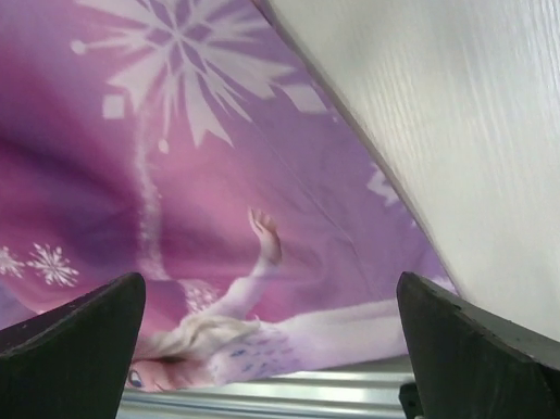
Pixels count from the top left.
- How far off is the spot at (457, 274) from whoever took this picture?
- Approx. 27.2 cm.
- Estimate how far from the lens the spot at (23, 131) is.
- Approx. 33.0 cm.
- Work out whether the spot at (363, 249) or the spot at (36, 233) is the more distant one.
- The spot at (36, 233).
